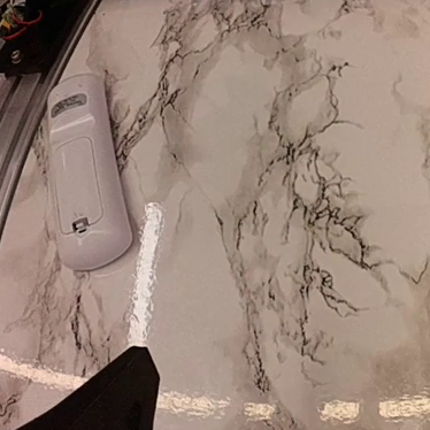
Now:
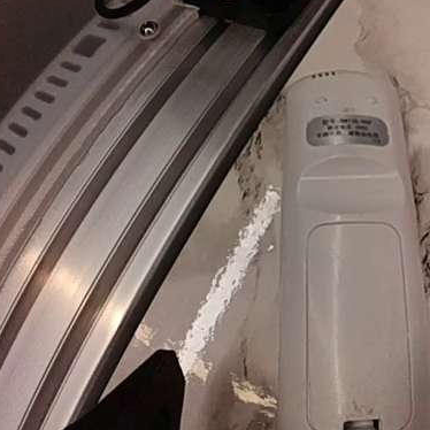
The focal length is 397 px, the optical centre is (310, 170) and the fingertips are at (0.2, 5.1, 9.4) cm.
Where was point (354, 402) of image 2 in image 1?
[75, 213]
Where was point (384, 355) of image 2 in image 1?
[86, 190]
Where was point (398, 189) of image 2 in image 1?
[90, 120]
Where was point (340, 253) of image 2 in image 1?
[65, 156]
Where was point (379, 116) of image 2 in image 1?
[82, 92]
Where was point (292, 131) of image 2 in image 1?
[47, 116]
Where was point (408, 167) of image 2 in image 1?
[107, 111]
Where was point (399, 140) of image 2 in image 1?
[98, 100]
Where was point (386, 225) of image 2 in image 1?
[85, 137]
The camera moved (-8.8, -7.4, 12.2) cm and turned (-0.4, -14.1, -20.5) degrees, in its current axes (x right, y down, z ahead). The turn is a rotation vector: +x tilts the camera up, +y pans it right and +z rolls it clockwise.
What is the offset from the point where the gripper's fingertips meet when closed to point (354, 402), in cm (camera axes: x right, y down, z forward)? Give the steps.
In image 1: (75, 213)
Lens distortion: too large to triangulate
Estimated depth ≈ 8.9 cm
Right of the camera ≈ 1.1 cm
Down from the camera ≈ 5.9 cm
Offset = (right, down, depth) - fingertips = (1.1, 5.9, 8.9) - (0.2, 5.1, 9.4) = (0.9, 0.8, -0.5) cm
Between the fingers? yes
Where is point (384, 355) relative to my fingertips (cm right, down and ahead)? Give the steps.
In image 1: (86, 190)
Lens distortion: too large to triangulate
Estimated depth ≈ 9.6 cm
Right of the camera ≈ 2.0 cm
Down from the camera ≈ 4.9 cm
Offset = (right, down, depth) - fingertips = (2.0, 4.9, 9.6) - (0.2, 5.1, 9.4) = (1.8, -0.2, 0.2) cm
Between the fingers? yes
